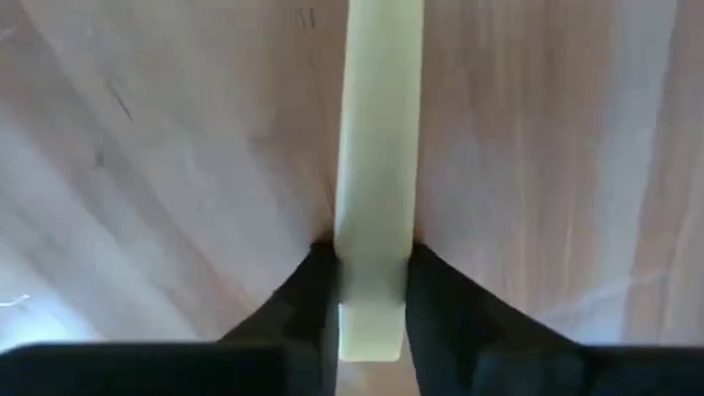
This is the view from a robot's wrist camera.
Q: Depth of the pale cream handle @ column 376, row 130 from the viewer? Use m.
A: The camera is 0.079 metres from the pale cream handle @ column 376, row 130.
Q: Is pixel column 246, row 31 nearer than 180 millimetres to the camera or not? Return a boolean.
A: true
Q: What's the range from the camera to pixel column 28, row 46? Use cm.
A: It's 7.1 centimetres away.
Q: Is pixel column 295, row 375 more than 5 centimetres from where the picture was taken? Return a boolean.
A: false
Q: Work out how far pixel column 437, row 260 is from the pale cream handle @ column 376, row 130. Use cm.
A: roughly 3.4 centimetres
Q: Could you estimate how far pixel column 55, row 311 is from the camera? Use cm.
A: I'd say 11.2 centimetres.
